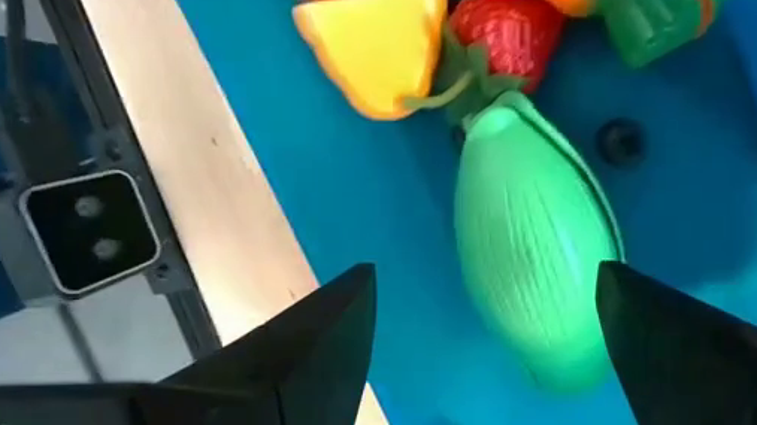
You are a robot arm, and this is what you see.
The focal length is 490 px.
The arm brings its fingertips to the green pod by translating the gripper 1.4 cm to the right, 0.2 cm up and 2.7 cm forward.
